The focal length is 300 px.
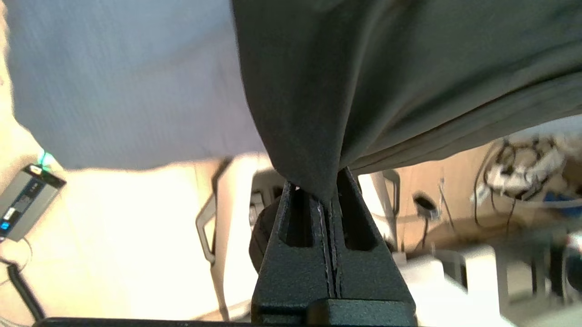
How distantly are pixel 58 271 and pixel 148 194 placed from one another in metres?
0.39

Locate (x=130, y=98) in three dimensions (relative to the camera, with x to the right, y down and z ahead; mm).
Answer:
(-173, -74, 319)

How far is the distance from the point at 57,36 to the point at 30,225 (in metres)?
0.80

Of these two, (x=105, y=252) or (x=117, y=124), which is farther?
(x=105, y=252)

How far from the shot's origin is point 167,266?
1.02 m

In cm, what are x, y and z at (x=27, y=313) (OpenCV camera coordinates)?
(-85.0, 47.5, 95.4)

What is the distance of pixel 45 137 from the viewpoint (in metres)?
0.34

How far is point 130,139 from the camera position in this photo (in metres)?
0.35

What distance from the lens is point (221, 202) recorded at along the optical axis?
0.72 meters

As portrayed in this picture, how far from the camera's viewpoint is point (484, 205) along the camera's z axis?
53.59 inches

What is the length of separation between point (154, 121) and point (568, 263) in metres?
0.65

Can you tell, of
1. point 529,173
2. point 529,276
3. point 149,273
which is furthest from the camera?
point 529,173

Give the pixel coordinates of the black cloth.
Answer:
(363, 81)

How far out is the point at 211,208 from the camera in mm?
737

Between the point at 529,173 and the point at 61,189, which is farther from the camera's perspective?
the point at 529,173

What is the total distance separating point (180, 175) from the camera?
35.24 inches

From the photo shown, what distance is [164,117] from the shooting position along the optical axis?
33.5 centimetres

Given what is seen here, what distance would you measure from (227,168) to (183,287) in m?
0.63
